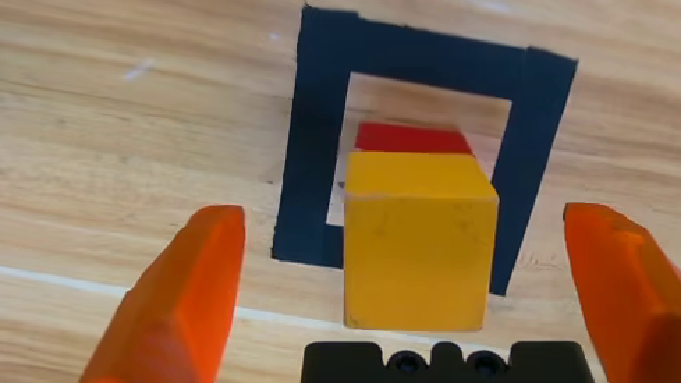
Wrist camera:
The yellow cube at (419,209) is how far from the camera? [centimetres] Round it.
Roughly 14 cm.
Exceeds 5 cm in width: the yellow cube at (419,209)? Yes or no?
No.
